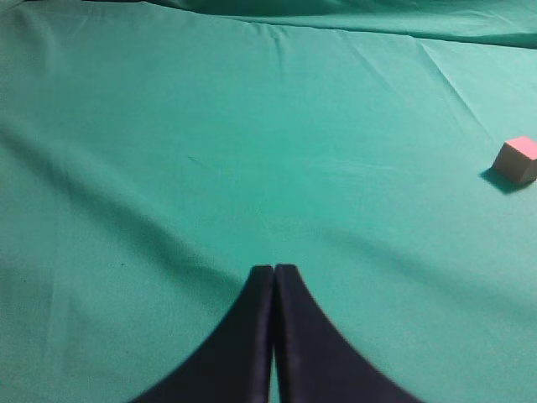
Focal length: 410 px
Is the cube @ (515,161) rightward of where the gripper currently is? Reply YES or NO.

YES

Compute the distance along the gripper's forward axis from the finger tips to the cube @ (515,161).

0.274 meters

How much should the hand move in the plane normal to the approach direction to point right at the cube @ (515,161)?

right: 0.228 meters / down: 0.045 meters

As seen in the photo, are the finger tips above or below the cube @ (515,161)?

below

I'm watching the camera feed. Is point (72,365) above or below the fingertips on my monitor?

below

